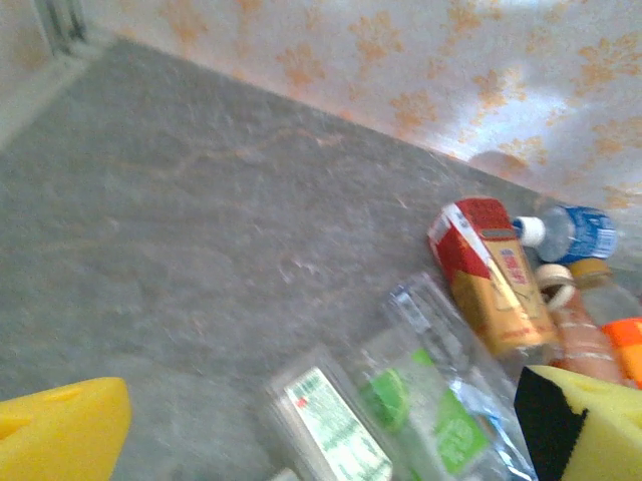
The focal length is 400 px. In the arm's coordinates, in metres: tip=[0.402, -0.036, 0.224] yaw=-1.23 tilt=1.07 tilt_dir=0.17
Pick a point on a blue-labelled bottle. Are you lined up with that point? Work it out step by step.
Blue-labelled bottle: at (569, 234)
Going straight down, the gripper lands at: (234, 462)
Offset right in the picture: about 0.304 m
Offset up in the picture: about 0.202 m
Picture right, in the arm's axes = (cos(yaw), sin(yaw)) = (cos(-1.23), sin(-1.23)) = (0.334, -0.942)
Picture up, in the arm's axes = (-sin(yaw), cos(yaw)) = (0.942, 0.334)
Move = offset right * picture right + offset up * picture up = 0.304 * (0.334, -0.942) + 0.202 * (0.942, 0.334) = (0.292, -0.219) m
Target = tip + move = (0.402, -0.036) + (0.292, -0.219) = (0.694, -0.255) m
Length of the move = sqrt(0.292^2 + (-0.219)^2) = 0.365 m
Lined up (within 0.02 m)? 0.365 >= 0.02, so no
